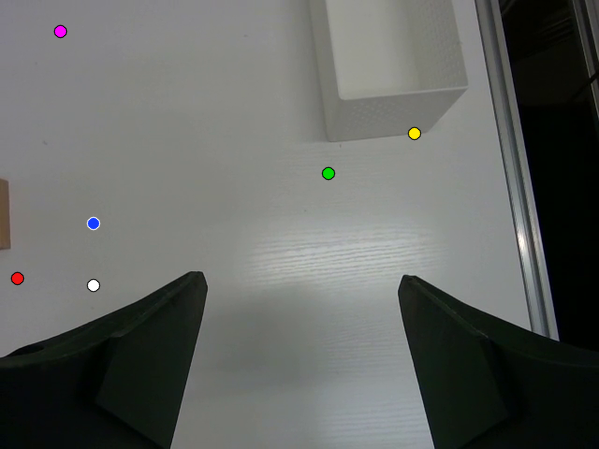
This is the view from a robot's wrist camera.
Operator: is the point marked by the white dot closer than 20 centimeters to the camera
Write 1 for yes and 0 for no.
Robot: 0
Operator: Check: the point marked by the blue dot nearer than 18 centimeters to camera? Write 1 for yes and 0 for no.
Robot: 0
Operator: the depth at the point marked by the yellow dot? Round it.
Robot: 42 centimeters.
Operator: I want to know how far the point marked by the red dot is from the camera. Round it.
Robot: 38 centimeters.
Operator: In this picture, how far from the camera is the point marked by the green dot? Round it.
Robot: 41 centimeters.
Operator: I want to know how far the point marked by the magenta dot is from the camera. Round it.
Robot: 42 centimeters.
